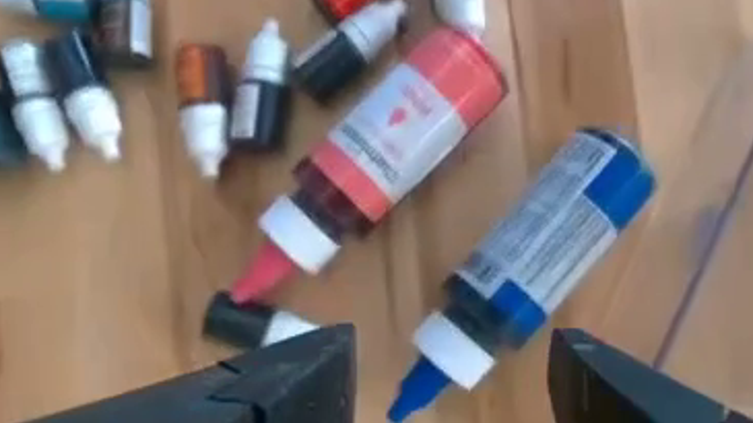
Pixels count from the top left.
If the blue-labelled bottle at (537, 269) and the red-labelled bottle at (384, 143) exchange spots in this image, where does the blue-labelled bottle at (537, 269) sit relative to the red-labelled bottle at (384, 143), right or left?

left

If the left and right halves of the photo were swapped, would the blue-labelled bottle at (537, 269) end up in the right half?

no

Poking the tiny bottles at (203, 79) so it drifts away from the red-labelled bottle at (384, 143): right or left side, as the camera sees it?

right

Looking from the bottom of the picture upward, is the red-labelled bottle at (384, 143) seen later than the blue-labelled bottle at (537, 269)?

yes

